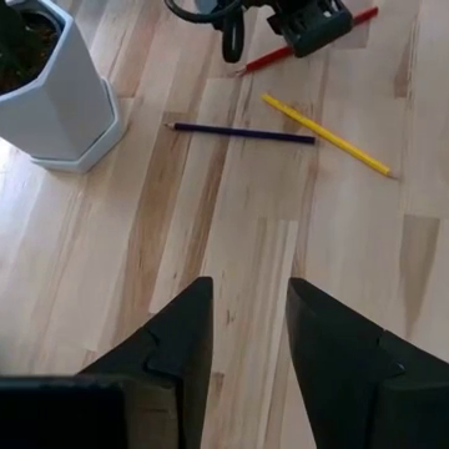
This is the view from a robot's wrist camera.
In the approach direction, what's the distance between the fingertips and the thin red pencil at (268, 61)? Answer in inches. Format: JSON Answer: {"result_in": 16.2}
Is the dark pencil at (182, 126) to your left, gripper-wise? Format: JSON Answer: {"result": true}
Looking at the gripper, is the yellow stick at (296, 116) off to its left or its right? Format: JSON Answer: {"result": "right"}
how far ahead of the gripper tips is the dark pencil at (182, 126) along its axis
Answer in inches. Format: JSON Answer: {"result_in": 15.0}
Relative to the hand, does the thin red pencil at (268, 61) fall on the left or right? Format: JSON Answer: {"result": "right"}
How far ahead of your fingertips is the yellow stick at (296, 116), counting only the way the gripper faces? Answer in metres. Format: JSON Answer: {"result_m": 0.353}
